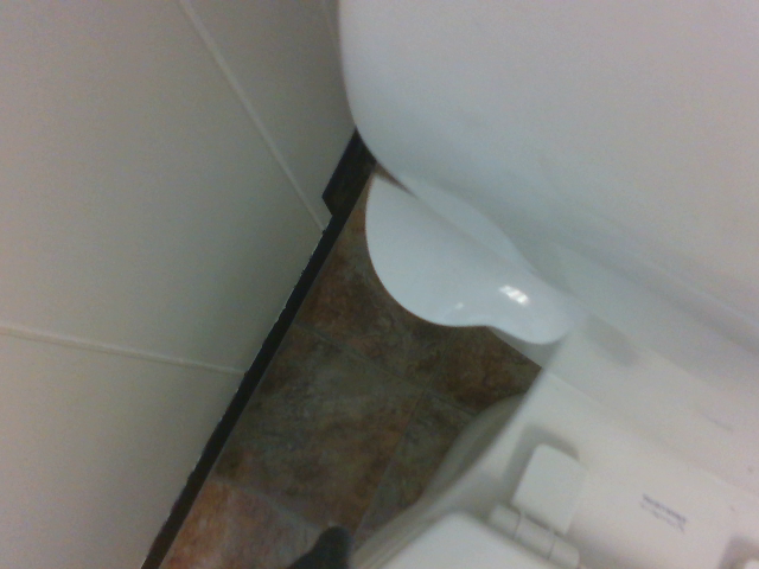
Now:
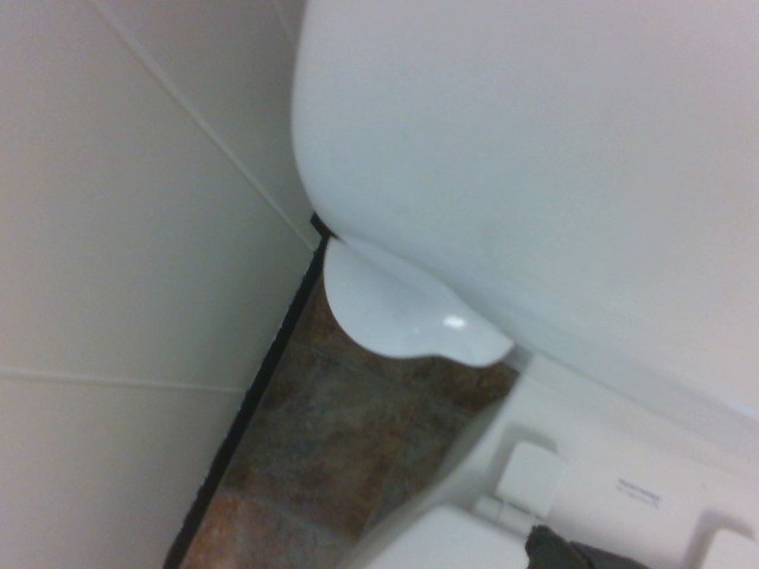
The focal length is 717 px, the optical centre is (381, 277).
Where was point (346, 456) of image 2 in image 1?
[343, 450]
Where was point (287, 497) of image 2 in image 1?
[278, 487]
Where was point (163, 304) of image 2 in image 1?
[169, 269]
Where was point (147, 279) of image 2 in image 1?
[156, 239]
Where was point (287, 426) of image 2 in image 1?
[283, 413]
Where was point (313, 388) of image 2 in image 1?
[313, 375]
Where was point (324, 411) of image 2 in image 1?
[323, 401]
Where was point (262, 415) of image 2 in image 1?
[258, 400]
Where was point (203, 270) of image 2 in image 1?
[214, 238]
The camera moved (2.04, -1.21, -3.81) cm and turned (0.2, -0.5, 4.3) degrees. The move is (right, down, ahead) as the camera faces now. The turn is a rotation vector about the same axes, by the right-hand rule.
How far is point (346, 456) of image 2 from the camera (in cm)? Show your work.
Same point in image 1: (343, 450)
Lens distortion: small
Corrected for the turn = (343, 450) rotated by (-0.2, 0.5, -4.3) degrees = (362, 455)
Disparity in x = 362 - 346 = 16 px
Pixels from centre = 362 - 381 = -19 px
Depth = (focal length · move right - pixels from centre · move ahead) / disparity = (717 · 2.04 - (-19) · (-3.81)) / 16 = (1462.68 - 72.39) / 16 = 1390.29 / 16 = 86.9 cm
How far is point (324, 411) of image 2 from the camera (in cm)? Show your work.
Same point in image 1: (323, 401)
Lens distortion: small
Corrected for the turn = (323, 401) rotated by (-0.2, 0.5, -4.3) degrees = (339, 407)
Disparity in x = 339 - 324 = 15 px
Pixels from centre = 339 - 381 = -42 px
Depth = (focal length · move right - pixels from centre · move ahead) / disparity = (717 · 2.04 - (-42) · (-3.81)) / 15 = (1462.68 - 160.02) / 15 = 1302.66 / 15 = 86.8 cm
